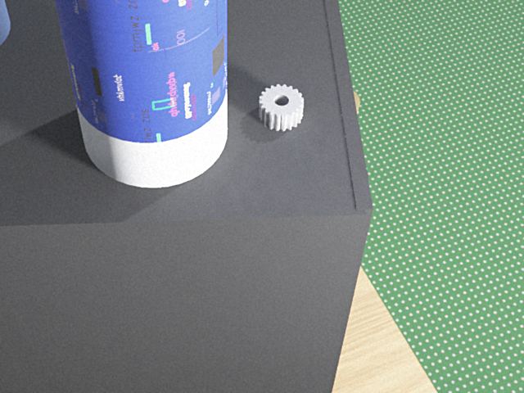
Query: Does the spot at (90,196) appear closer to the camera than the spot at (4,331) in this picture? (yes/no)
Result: Yes
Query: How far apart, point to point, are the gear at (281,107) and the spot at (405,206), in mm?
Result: 1775
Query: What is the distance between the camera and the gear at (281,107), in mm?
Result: 534
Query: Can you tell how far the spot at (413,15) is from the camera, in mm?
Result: 2716
